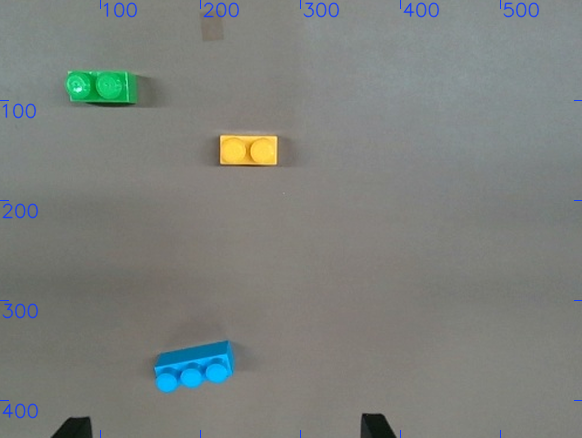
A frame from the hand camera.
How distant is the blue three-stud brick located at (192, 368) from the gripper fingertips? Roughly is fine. about 42 cm
